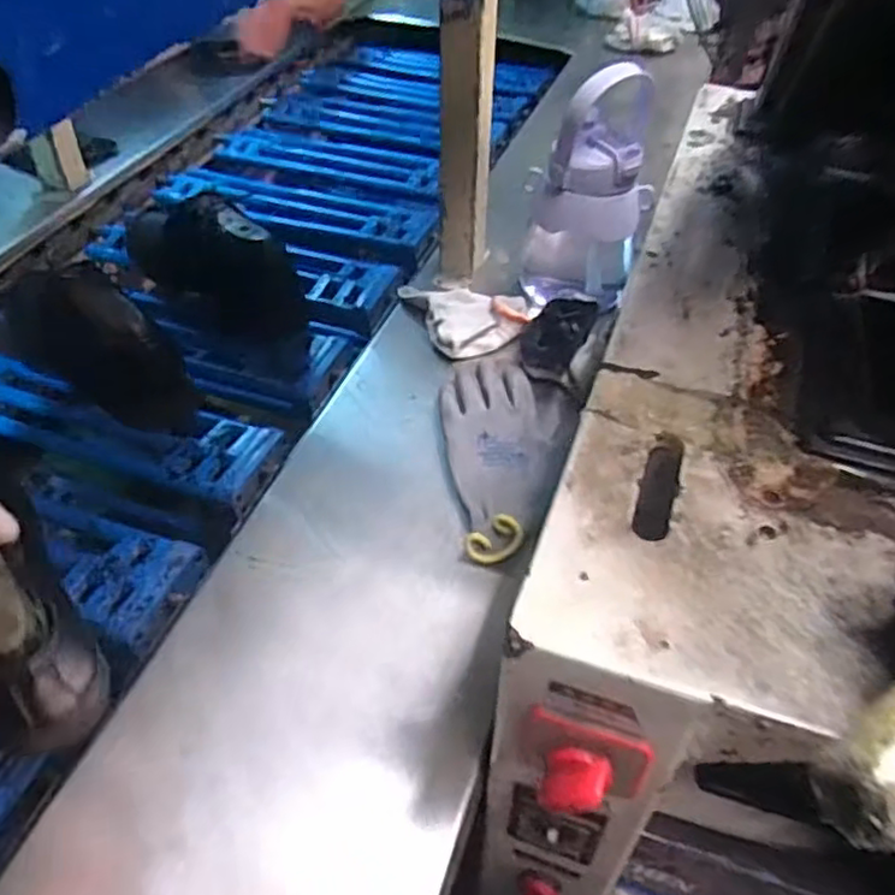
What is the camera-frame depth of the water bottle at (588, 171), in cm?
71.7
